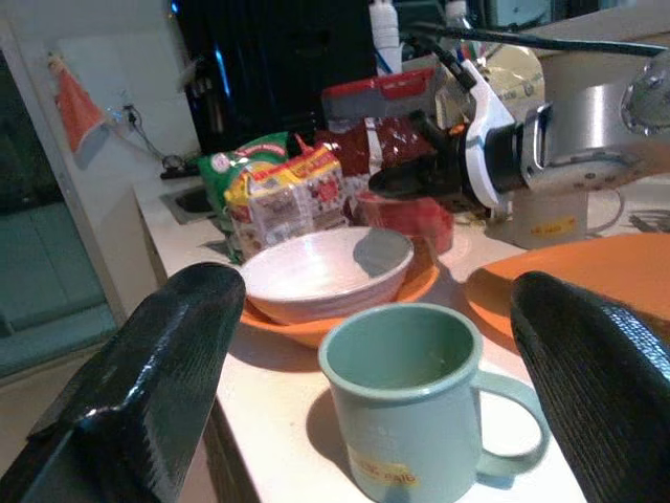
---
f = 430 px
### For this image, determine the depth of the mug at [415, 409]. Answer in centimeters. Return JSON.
{"value_cm": 19.9}

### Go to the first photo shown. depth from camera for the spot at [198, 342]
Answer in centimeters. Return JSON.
{"value_cm": 7.6}

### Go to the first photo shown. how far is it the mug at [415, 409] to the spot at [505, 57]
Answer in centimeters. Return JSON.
{"value_cm": 54.7}

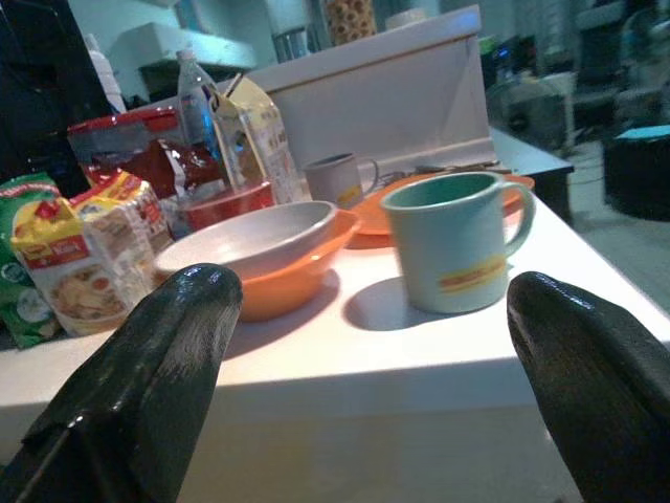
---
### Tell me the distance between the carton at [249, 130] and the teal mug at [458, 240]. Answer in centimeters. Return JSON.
{"value_cm": 44.1}

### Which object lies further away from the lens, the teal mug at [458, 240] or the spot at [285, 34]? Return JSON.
{"value": "spot at [285, 34]"}

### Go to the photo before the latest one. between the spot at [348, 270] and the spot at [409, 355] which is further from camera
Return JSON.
{"value": "spot at [348, 270]"}

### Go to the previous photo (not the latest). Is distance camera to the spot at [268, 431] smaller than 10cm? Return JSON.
{"value": false}

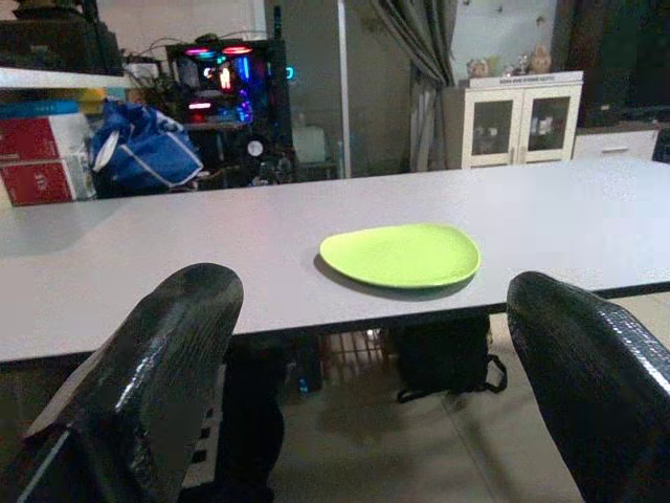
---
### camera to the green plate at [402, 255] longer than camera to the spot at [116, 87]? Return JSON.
{"value": false}

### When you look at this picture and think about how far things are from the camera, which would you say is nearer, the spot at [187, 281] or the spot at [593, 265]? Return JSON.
{"value": "spot at [187, 281]"}

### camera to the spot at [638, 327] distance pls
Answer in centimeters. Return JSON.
{"value_cm": 7.1}

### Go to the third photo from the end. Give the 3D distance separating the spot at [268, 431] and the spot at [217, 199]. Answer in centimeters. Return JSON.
{"value_cm": 37.5}

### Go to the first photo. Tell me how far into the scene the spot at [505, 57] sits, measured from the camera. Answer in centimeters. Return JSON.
{"value_cm": 58.2}

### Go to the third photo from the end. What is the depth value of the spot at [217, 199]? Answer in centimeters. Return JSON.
{"value_cm": 59.4}

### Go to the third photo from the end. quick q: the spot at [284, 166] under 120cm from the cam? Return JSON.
{"value": true}

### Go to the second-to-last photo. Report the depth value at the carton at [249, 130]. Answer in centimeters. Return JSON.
{"value_cm": 62.2}

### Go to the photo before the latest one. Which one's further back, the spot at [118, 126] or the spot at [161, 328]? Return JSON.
{"value": "spot at [118, 126]"}

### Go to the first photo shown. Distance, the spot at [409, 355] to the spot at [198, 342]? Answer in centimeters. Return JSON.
{"value_cm": 20.8}

